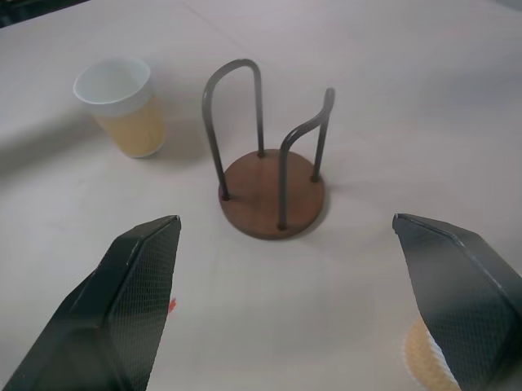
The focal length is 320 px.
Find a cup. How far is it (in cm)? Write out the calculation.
Pixel: (140, 122)
Opposite edges: (101, 126), (151, 86)
Apparent size = sqrt((151 - 101)**2 + (126 - 86)**2) = 64 px
Physical size ~ 6.4 cm
Distance = focal length * physical size / apparent size = 320 * 6.4 / 64 = 32.0 cm
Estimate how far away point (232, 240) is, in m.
0.294
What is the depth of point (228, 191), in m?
0.318
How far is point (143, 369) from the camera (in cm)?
7.0
